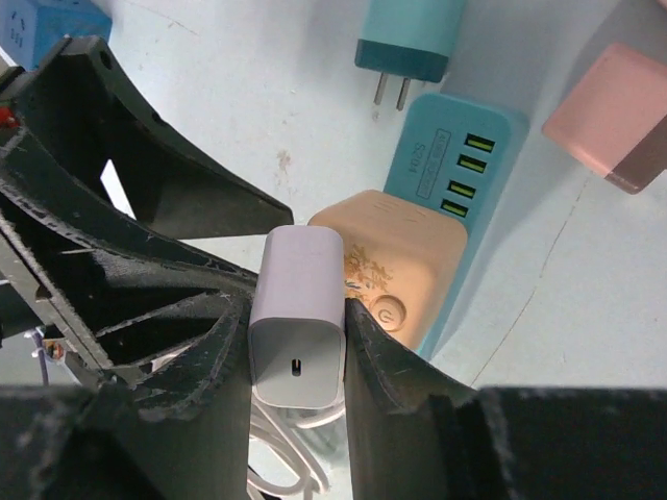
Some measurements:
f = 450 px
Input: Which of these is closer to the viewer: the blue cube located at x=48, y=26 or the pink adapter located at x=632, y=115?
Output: The pink adapter.
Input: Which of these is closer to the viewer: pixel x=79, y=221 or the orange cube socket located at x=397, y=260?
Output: Pixel x=79, y=221.
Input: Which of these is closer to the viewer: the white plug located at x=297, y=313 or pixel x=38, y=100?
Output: The white plug located at x=297, y=313.
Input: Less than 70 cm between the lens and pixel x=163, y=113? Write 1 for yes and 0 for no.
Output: 1
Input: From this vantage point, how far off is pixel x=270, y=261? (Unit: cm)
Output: Roughly 13.5 cm.
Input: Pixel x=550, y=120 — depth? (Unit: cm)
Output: Roughly 18.9 cm.
